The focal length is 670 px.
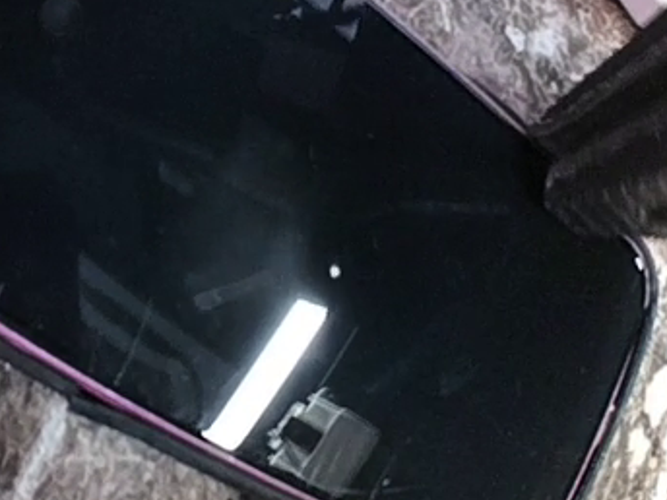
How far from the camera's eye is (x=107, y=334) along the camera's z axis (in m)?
0.08

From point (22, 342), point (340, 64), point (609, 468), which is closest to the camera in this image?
point (22, 342)

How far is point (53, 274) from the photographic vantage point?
0.251ft

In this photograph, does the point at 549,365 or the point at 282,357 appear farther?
the point at 549,365

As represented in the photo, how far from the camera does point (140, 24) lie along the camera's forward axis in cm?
8.2

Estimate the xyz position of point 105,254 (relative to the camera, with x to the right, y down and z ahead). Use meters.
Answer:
(-0.028, 0.001, 0.080)

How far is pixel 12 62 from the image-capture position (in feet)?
0.24

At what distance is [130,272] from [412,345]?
4.3cm

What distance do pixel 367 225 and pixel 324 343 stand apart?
0.02m

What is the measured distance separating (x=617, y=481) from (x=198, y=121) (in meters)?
0.12

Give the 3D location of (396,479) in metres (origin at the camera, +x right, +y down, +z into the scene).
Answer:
(0.010, 0.035, 0.097)

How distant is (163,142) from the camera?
0.273 ft

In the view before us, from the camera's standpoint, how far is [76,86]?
0.08 m

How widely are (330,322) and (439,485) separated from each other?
3.3 centimetres

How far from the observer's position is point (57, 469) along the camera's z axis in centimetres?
8.9

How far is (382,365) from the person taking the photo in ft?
0.32

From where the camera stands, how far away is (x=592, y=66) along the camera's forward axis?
140 mm

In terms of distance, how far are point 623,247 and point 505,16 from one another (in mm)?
53

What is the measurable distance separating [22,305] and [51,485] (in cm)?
3.2

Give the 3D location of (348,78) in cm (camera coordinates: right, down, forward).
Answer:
(0.2, -2.5, 9.5)

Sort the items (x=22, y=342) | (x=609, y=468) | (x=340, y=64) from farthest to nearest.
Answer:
(x=609, y=468) > (x=340, y=64) > (x=22, y=342)

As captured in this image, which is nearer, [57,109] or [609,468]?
[57,109]
